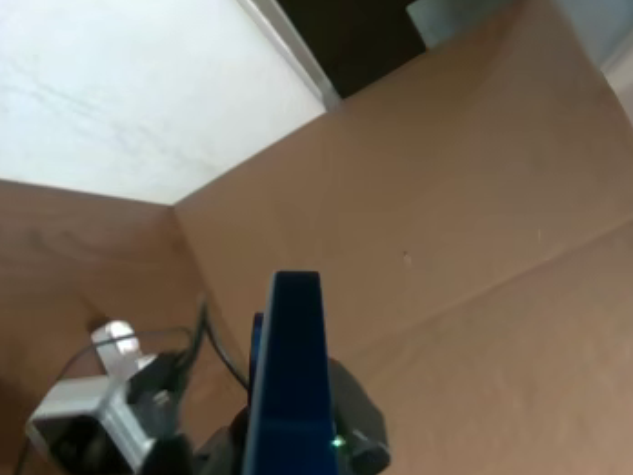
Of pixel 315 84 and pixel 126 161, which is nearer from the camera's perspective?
pixel 126 161

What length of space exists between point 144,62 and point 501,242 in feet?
2.170

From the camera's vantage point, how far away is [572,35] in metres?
0.999

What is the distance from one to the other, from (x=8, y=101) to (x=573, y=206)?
2.766 ft

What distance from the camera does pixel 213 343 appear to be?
0.986 meters

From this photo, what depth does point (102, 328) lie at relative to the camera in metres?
0.707

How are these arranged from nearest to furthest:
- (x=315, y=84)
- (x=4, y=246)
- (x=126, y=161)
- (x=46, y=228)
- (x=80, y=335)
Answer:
1. (x=4, y=246)
2. (x=80, y=335)
3. (x=46, y=228)
4. (x=126, y=161)
5. (x=315, y=84)

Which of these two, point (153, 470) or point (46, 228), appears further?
point (46, 228)

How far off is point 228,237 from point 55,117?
531mm

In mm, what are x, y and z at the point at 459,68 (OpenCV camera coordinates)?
(243, -289, 1042)

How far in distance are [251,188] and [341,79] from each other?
0.259 metres

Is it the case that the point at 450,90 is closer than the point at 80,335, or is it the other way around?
the point at 80,335

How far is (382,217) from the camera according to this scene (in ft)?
3.512

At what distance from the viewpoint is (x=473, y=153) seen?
1033 mm

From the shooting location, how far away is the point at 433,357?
3.434 ft

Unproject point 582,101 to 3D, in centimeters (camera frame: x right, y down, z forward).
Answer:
(43.1, -22.0, 99.2)

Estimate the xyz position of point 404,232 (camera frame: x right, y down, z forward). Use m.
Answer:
(0.154, -0.009, 1.060)

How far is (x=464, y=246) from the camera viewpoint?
3.399 feet

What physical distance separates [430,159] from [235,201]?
1.210 feet

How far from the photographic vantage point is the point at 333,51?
1.034 m

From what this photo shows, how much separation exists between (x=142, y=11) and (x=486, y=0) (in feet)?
2.403

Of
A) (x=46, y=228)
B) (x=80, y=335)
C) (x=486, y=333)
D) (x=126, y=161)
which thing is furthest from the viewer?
(x=486, y=333)

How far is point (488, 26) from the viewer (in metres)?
1.032
